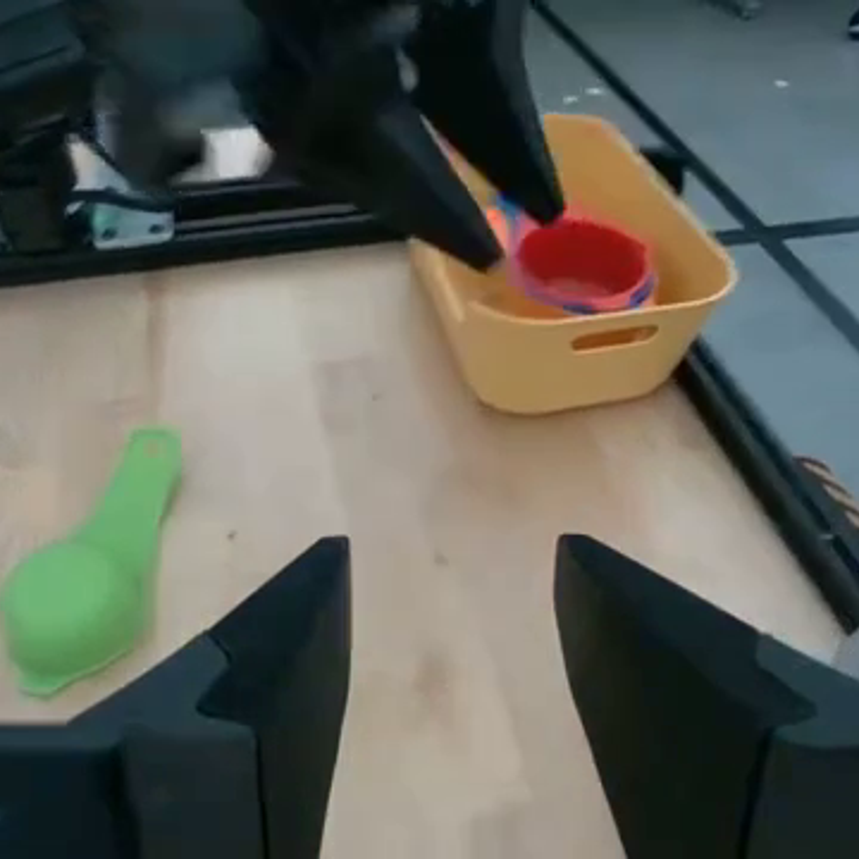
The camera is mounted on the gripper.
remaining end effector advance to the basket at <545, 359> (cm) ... 28.0
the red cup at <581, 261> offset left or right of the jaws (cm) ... 10.6 to the right
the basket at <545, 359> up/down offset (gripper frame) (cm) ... 4.4 down
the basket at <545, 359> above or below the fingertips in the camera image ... above
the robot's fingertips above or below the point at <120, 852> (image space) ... above
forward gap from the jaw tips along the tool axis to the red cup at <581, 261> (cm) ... 35.2
